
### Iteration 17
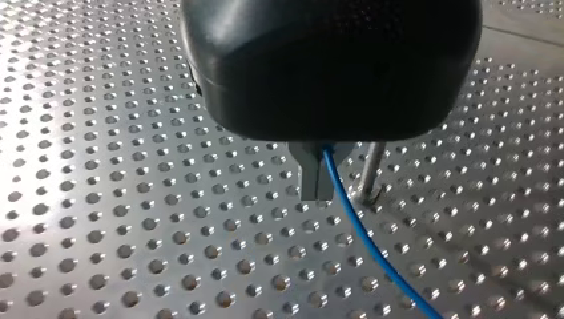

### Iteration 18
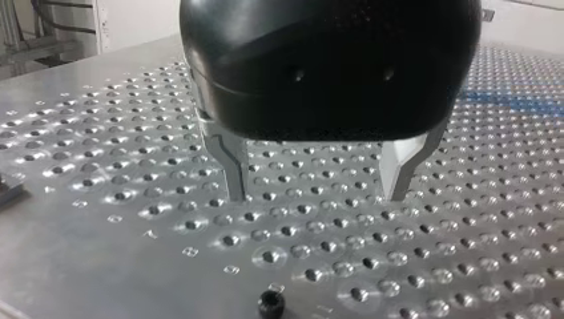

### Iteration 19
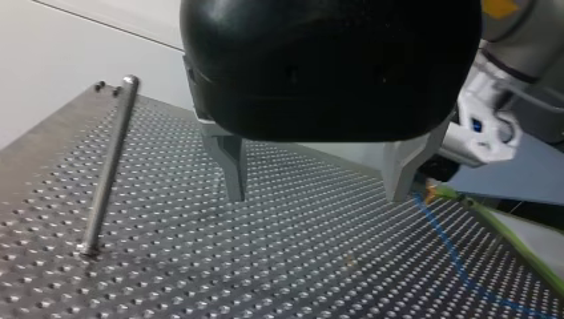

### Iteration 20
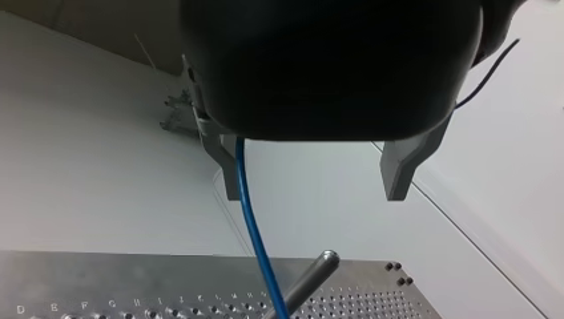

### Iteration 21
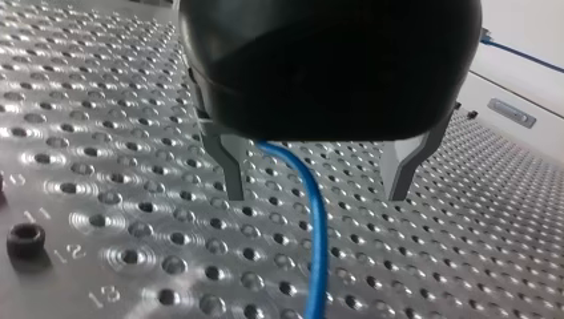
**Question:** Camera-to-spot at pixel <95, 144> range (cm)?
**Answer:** 18.0

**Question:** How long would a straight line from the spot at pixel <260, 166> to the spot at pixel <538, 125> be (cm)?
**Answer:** 99.8

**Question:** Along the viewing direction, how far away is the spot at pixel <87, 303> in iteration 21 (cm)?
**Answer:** 11.5

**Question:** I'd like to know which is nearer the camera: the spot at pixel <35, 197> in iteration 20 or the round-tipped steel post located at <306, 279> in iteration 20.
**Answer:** round-tipped steel post located at <306, 279> in iteration 20

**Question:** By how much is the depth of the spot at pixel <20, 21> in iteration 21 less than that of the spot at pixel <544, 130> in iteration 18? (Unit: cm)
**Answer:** 8.9

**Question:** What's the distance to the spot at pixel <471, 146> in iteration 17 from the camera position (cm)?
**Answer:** 28.4

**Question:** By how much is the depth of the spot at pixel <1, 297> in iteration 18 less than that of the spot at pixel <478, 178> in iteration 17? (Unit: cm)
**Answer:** 12.3

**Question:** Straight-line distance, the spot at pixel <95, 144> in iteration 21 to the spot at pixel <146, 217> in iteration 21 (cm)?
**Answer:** 5.1

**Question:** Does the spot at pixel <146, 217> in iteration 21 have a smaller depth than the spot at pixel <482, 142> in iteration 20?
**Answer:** Yes

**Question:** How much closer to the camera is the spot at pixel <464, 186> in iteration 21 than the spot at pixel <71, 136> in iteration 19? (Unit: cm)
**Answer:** 18.7

